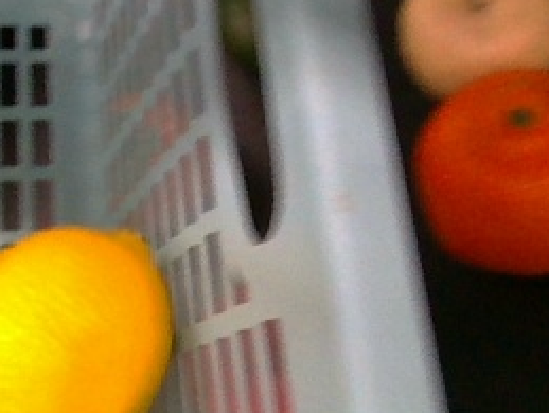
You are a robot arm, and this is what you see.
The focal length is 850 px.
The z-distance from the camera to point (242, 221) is 0.216 meters.
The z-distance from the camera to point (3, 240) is 0.323 meters.
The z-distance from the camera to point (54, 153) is 0.337 meters.
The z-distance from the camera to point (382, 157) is 0.178 meters.
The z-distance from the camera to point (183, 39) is 0.247 meters.
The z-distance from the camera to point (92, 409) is 0.226 meters.
